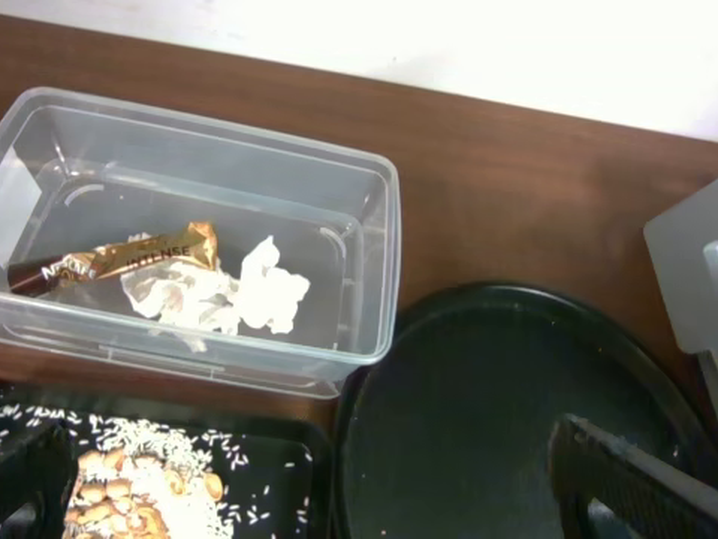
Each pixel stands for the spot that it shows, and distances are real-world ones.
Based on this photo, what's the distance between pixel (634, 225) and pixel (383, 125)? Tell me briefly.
My estimate is 0.326 meters.

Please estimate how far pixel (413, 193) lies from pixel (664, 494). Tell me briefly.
Approximately 0.497 meters.

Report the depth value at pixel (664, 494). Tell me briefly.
0.069 meters, roughly.

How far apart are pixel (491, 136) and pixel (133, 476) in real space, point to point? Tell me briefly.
Roughly 0.540 meters.

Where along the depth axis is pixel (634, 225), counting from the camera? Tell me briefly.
Roughly 0.613 meters from the viewpoint.

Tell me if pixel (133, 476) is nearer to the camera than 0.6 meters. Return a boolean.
true

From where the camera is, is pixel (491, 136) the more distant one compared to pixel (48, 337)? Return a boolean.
true

